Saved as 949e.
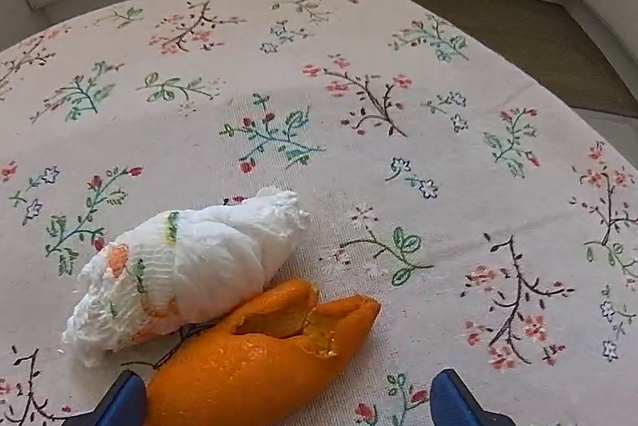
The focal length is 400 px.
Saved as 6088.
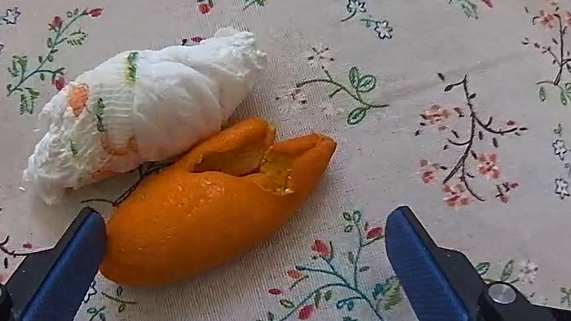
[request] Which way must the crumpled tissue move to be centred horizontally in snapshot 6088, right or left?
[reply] right
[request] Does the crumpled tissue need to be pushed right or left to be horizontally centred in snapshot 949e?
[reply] right
